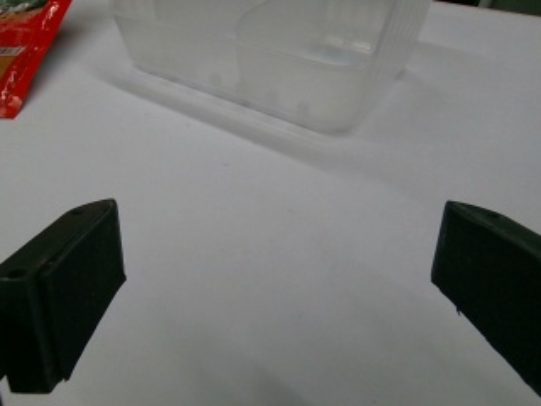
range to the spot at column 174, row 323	6.2 inches
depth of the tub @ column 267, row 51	8.8 inches
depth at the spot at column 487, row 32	14.0 inches
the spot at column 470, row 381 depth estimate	5.8 inches
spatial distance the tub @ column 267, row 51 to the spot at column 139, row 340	6.9 inches
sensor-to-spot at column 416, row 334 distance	6.2 inches
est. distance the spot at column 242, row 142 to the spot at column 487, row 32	10.8 inches
